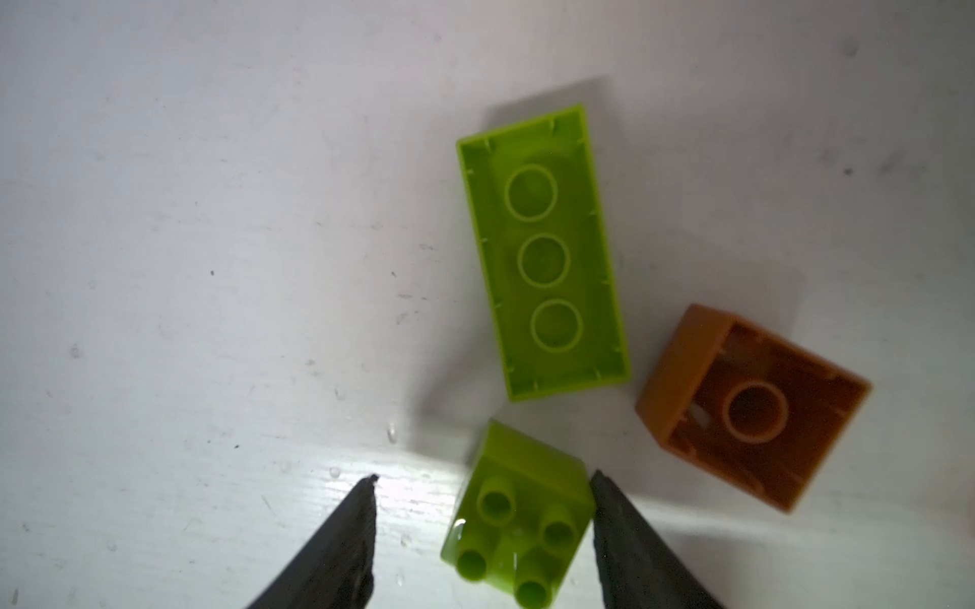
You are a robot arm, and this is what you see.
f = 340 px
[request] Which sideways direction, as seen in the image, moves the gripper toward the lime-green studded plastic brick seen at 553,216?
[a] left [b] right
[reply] [b] right
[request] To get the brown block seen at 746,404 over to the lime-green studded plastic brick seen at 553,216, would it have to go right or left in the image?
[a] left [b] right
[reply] [a] left
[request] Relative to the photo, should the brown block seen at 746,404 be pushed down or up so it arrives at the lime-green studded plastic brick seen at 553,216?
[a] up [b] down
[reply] [a] up
